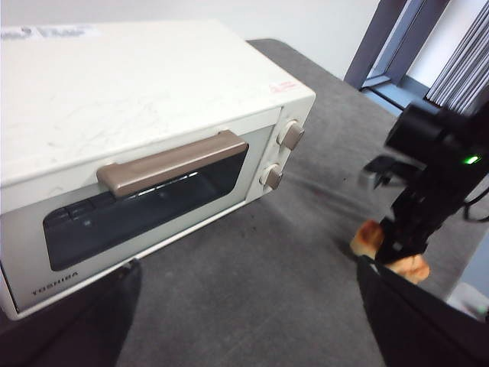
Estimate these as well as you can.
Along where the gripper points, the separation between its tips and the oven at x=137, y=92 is 22.6 centimeters.
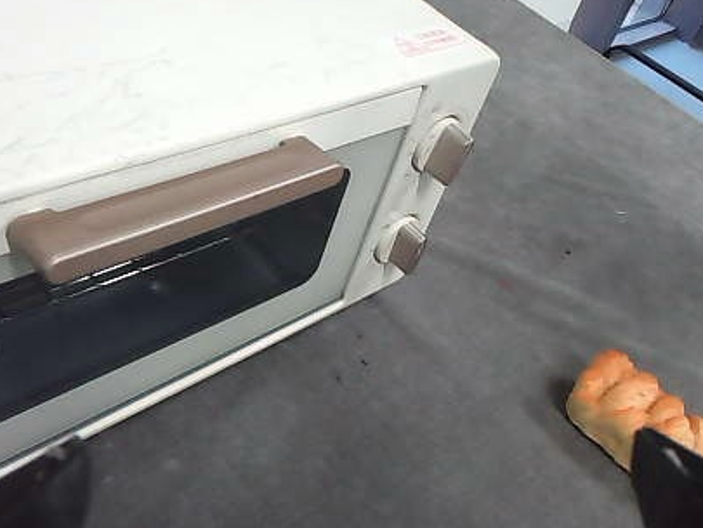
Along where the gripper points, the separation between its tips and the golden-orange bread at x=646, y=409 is 34.3 centimeters.
